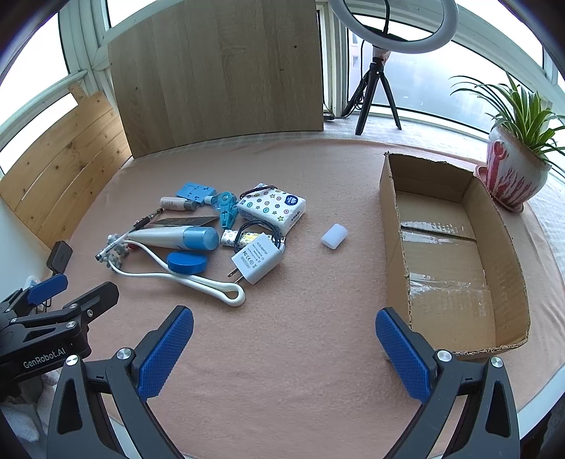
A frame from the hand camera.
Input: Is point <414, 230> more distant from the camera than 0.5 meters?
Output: No.
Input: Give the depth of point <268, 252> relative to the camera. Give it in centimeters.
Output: About 22.9 centimeters.
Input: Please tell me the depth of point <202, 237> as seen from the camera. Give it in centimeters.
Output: Its depth is about 24.3 centimeters.
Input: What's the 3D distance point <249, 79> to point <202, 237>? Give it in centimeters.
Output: approx 37.4 centimeters
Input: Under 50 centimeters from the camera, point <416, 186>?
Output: Yes.
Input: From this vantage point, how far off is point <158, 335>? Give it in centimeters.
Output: I'd say 7.6 centimeters.
